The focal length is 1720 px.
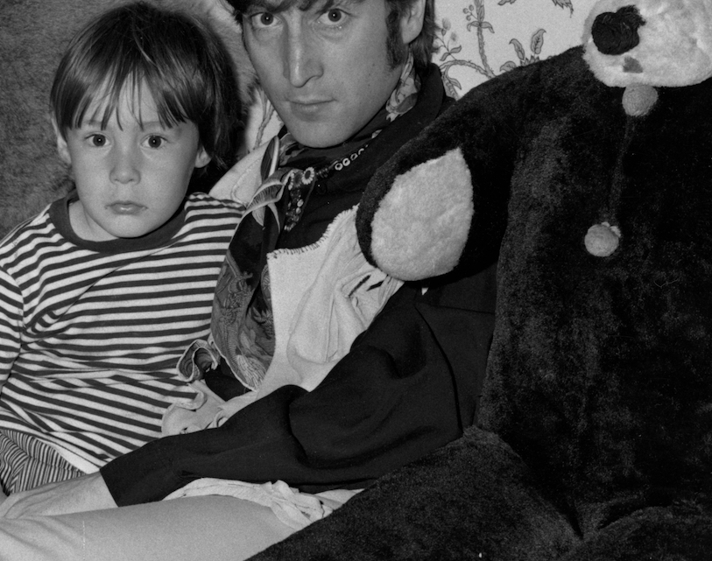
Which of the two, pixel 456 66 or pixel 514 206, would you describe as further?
pixel 456 66

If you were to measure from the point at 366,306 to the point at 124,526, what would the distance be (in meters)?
0.28

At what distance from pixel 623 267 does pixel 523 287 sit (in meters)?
0.09

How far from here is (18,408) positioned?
156cm

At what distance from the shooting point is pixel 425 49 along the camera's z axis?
1.58 m

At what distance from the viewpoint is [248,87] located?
1.67m

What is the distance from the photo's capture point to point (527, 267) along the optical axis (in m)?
1.20

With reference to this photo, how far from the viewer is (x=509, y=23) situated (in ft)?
5.06

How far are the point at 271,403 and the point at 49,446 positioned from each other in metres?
0.30

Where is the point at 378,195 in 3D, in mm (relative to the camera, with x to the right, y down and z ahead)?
(16, -62, 1250)

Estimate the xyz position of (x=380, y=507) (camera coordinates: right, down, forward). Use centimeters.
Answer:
(2, 15, 117)

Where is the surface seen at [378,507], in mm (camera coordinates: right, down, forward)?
(15, 153, 1169)

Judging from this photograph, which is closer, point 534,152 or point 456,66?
point 534,152

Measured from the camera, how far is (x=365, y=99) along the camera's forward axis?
1462 millimetres

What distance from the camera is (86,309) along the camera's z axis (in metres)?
1.52

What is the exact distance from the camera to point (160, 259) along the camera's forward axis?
1.52 m

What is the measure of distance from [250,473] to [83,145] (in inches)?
13.9

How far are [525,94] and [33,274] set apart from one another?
51cm

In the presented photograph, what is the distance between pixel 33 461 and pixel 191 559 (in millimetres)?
334

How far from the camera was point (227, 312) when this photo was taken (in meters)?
1.46
